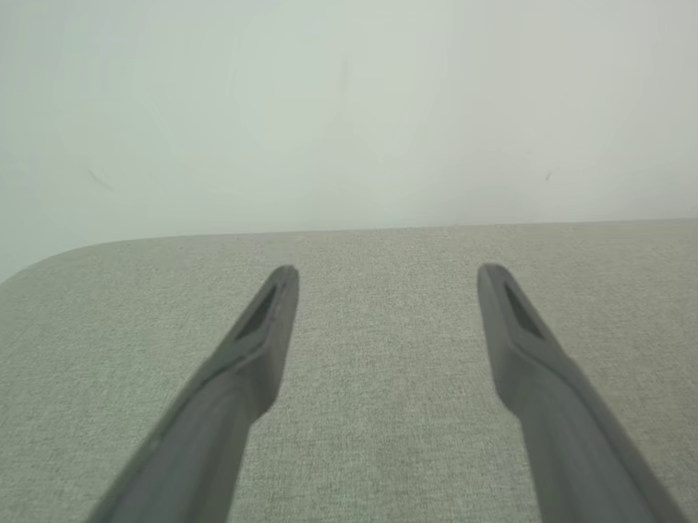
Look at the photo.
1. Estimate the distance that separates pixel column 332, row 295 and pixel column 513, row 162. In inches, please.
Approximately 14.1 inches
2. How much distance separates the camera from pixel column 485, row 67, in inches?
Approximately 19.9 inches
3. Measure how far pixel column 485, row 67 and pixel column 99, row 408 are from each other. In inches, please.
Approximately 19.4 inches
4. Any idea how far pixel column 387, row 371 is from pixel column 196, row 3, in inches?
Approximately 17.4 inches
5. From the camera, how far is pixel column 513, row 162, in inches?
Approximately 22.1 inches
